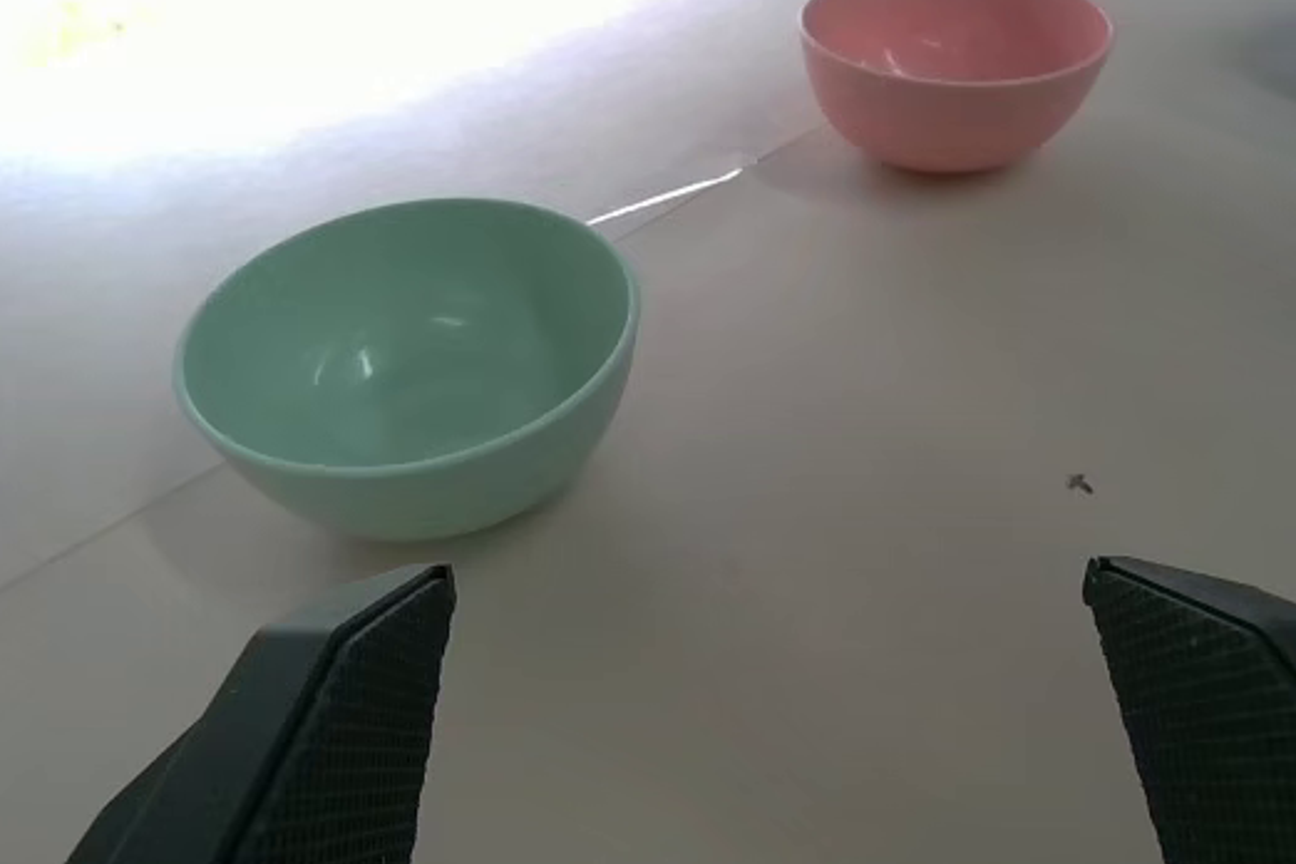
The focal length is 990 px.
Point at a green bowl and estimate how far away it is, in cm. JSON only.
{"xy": [410, 368], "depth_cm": 31.9}
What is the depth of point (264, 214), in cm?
42.4
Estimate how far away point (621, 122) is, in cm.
46.3
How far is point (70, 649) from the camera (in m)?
0.267
